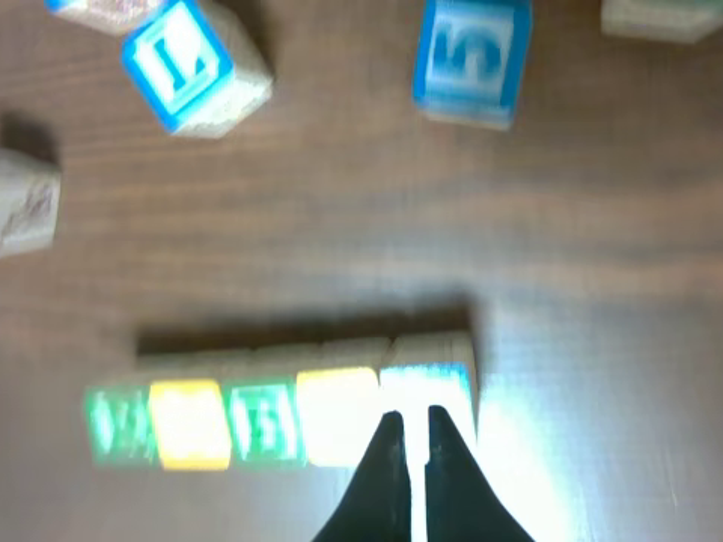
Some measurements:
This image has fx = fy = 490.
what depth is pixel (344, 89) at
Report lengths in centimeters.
17.4 cm.
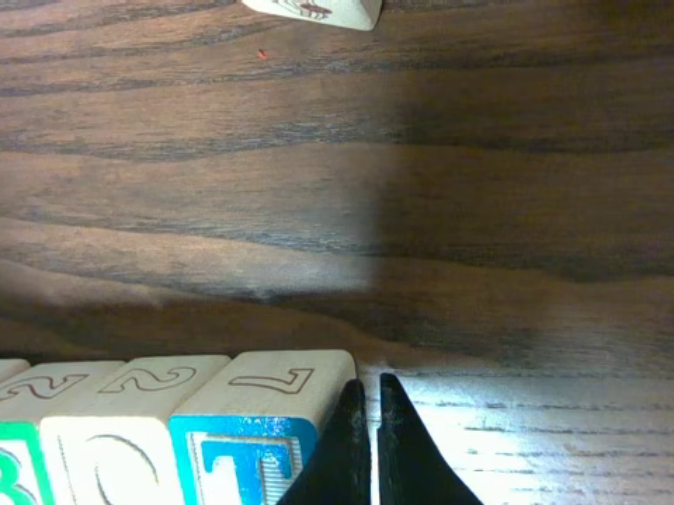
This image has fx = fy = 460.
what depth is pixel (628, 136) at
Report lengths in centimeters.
8.5 cm.
